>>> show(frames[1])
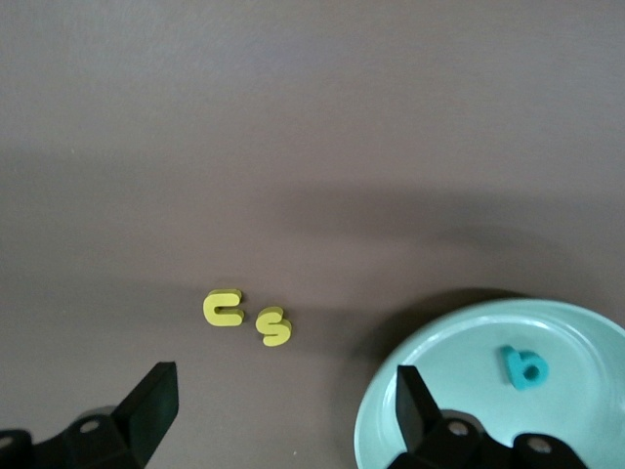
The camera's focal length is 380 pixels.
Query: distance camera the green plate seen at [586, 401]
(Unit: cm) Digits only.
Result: 26.2
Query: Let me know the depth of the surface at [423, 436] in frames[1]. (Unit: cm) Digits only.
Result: 11.3
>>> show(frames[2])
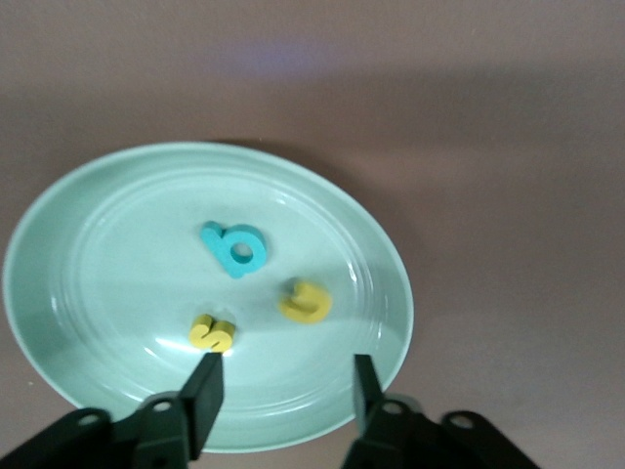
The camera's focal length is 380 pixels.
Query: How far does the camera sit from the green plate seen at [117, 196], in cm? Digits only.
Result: 16.9
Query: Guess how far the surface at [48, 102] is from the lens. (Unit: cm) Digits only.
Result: 15.8
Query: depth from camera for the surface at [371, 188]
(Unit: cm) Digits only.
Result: 18.2
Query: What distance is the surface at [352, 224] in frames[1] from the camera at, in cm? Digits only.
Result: 23.2
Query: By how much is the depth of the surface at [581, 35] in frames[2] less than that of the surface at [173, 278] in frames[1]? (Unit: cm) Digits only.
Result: 9.1
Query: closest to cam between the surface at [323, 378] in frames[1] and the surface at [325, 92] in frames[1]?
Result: surface at [325, 92] in frames[1]
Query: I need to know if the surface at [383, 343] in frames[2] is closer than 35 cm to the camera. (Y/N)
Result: Y
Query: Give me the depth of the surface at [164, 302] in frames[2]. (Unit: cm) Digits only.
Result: 20.6
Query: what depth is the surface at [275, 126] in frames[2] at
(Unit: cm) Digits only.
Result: 16.6
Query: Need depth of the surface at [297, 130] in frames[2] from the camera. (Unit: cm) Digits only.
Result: 16.7
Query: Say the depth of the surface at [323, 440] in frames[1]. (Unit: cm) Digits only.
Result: 28.0
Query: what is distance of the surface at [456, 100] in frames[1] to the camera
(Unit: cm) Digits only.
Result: 21.1
